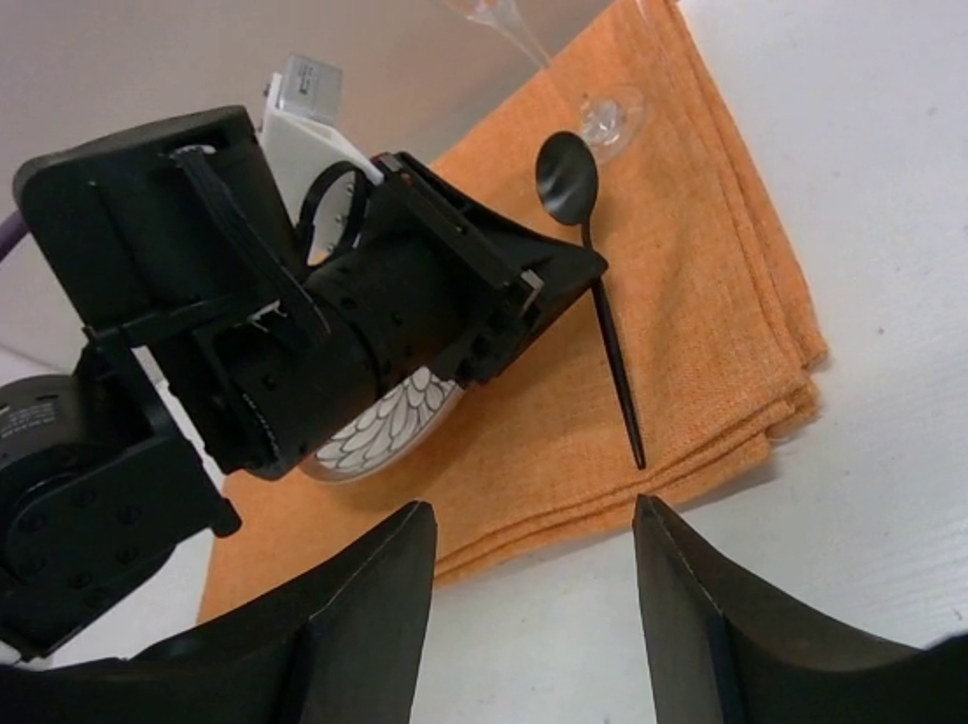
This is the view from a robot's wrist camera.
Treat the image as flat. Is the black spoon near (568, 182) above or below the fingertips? above
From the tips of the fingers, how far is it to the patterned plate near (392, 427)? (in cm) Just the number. 32.4
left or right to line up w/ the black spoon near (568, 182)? right
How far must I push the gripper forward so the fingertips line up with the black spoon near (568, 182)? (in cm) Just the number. 27.2
